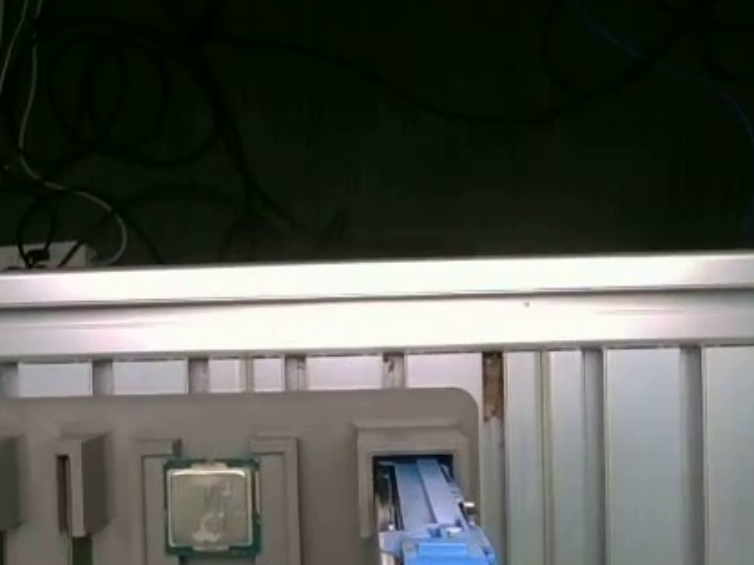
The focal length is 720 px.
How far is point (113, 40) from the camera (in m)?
1.13
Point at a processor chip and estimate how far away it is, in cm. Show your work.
Location: (211, 495)
Opposite edges: (211, 462), (211, 555)
Size in the image = 555 - 462 = 93 px
Real size ≈ 3.6 cm
Depth = focal length * real size / size in the image = 720 * 3.6 / 93 = 27.9 cm
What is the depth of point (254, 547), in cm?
27.5
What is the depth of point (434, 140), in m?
1.12
